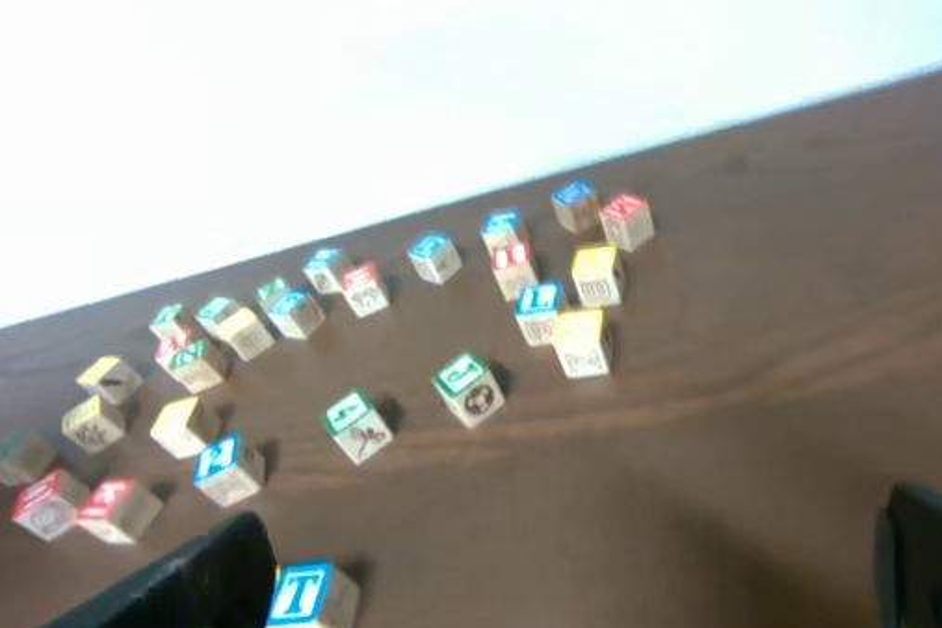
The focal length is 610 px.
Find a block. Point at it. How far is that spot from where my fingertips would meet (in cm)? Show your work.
Where the fingertips would meet: pixel (557, 553), depth ≈ 9.5 cm
Block: pixel (467, 387), depth ≈ 37.1 cm
Forward = object depth - fingertip depth = 37.1 - 9.5 = 27.6 cm
Right of the fingertips ≈ -5.6 cm
Down from the fingertips ≈ -0.1 cm
Total distance = sqrt(forward^2 + right^2 + down^2) = sqrt(27.6^2 + (-5.6)^2 + (-0.1)^2) = 28.2 cm
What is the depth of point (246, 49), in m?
0.537
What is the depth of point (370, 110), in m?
0.573
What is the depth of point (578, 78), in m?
0.555
